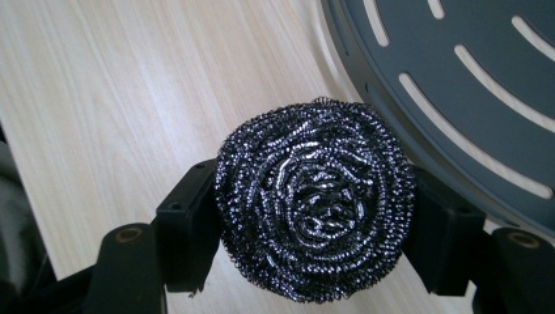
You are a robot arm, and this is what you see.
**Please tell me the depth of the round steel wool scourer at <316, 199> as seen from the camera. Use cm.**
I'd say 6.5 centimetres.

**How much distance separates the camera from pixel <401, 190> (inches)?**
It's 2.6 inches away.

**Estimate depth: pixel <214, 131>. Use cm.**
19.1 centimetres, roughly.

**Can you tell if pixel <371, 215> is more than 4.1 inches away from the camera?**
no

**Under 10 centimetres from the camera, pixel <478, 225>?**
yes

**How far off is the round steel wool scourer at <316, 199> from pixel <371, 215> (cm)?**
It comes to 1.3 centimetres.

